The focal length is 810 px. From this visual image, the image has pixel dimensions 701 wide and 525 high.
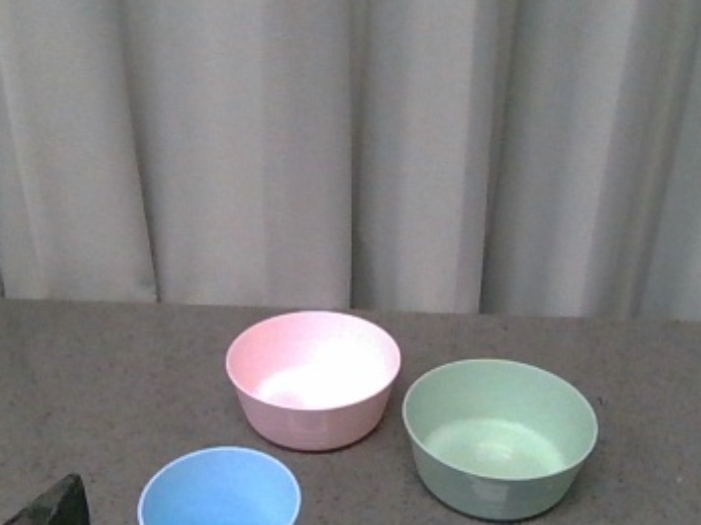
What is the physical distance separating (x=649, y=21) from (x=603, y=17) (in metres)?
0.033

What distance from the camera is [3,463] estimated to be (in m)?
0.520

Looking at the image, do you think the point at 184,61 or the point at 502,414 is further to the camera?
the point at 184,61

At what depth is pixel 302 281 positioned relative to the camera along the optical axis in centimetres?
69.7

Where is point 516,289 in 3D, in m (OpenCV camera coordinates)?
(0.150, 0.025, 0.733)

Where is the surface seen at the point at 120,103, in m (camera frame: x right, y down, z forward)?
(-0.178, -0.122, 0.628)

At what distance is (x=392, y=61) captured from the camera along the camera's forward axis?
2.059 ft

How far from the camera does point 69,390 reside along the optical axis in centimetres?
59.4

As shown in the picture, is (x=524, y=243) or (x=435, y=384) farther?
(x=524, y=243)

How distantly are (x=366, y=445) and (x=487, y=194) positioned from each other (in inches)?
9.74

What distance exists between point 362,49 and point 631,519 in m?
0.390

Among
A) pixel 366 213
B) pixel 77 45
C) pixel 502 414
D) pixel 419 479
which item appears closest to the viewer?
pixel 419 479

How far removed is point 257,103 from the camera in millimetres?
622

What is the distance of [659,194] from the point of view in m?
0.700

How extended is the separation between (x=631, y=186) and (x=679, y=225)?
0.072 meters

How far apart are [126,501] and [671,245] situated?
0.511 m

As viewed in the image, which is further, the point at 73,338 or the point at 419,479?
the point at 73,338

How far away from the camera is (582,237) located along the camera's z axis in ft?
2.250

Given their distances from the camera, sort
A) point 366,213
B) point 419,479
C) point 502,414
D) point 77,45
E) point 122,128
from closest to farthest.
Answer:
point 419,479 < point 502,414 < point 77,45 < point 122,128 < point 366,213

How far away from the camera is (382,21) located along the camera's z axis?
617 mm

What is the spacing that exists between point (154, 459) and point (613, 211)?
417mm

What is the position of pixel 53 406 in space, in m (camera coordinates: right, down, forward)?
(-0.216, 0.105, 0.576)

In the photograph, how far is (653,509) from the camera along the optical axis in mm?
487
